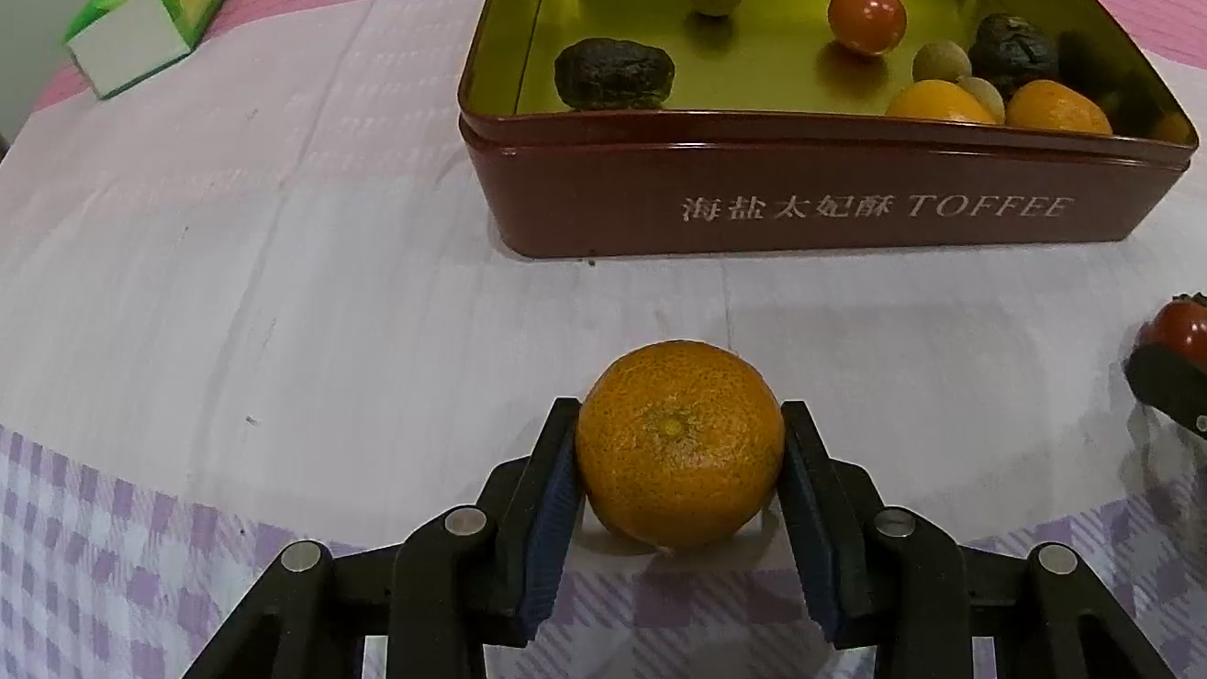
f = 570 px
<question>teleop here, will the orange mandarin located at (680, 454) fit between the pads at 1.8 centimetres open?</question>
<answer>No</answer>
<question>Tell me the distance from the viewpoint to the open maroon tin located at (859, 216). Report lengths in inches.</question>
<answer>The depth is 5.6 inches.</answer>
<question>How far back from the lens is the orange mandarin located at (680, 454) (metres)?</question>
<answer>Maybe 0.091 metres.</answer>
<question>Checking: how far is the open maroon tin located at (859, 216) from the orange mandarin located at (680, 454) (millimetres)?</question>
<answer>It comes to 83 millimetres.</answer>
